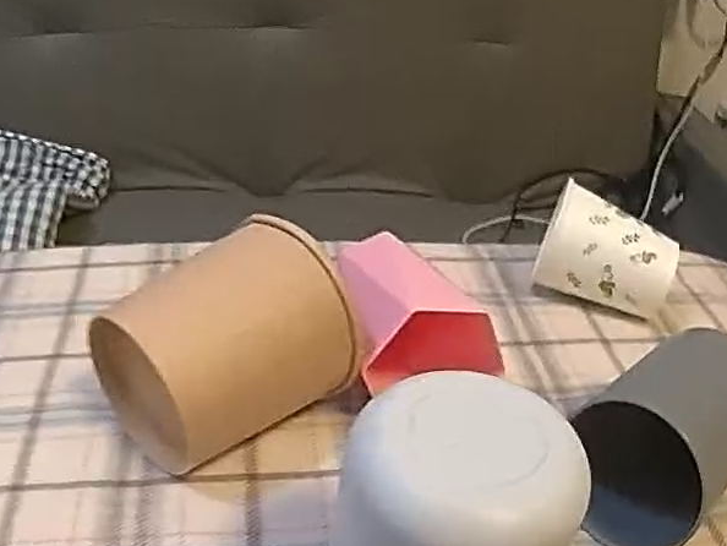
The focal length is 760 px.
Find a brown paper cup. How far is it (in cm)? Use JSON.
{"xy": [236, 336], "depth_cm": 28.4}
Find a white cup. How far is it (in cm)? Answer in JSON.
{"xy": [596, 254], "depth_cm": 40.4}
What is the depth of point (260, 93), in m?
0.957
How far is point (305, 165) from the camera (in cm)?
100.5
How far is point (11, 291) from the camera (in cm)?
42.3
